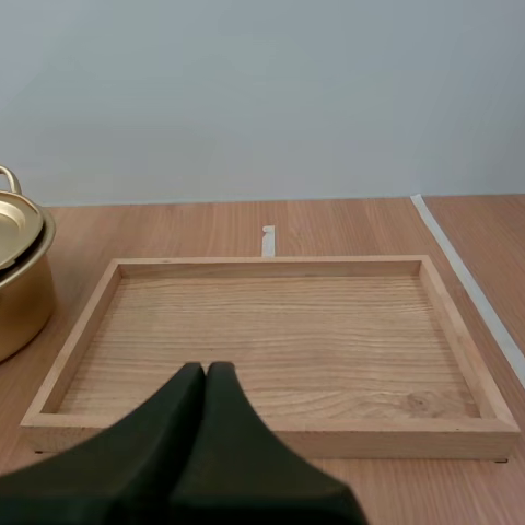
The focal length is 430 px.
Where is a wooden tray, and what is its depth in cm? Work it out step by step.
Location: (353, 352)
Opposite edges: (60, 352), (480, 358)
Size in pixels = √((480 - 60)² + (358 - 352)²) = 420 px
Actual size ≈ 25.7 cm
Depth = focal length × actual size / size in pixels = 430 × 25.7 / 420 = 26.3 cm
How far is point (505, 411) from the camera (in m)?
0.219
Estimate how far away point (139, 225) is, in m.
0.448
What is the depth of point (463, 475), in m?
0.216
